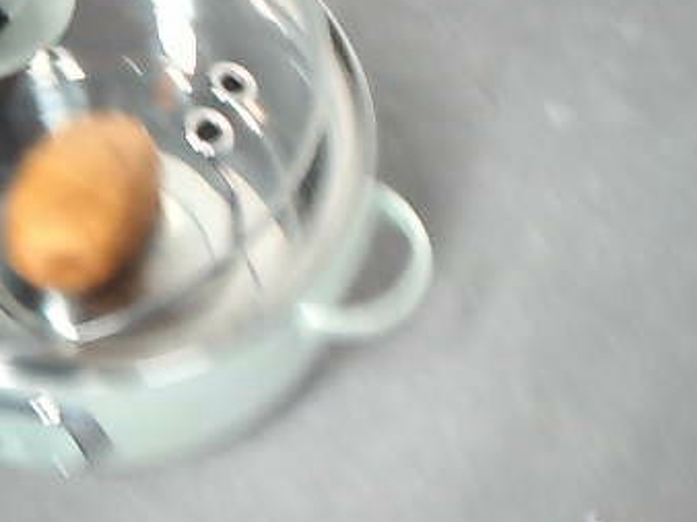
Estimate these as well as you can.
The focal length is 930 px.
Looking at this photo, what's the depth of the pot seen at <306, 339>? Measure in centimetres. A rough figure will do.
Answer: 41 centimetres
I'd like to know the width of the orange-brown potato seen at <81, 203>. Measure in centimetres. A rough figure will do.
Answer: 7 centimetres
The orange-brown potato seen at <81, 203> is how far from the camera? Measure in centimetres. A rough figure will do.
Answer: 41 centimetres
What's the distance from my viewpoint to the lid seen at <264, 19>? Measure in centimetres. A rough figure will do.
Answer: 43 centimetres
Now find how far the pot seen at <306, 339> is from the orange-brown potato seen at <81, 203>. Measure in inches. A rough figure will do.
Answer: 5 inches
